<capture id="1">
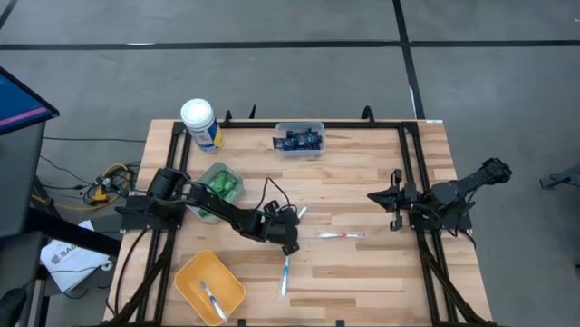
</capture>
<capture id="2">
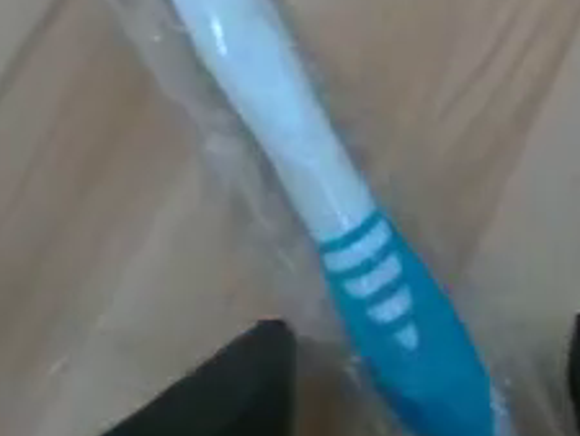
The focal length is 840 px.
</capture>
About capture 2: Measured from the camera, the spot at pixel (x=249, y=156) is 11.8cm away.
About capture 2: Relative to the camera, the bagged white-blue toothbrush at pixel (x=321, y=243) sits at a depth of 10.6cm.
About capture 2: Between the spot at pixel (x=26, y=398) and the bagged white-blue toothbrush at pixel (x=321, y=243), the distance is 4.4cm.
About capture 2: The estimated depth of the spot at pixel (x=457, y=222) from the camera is 11.1cm.
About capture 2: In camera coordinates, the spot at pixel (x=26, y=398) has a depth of 11.3cm.
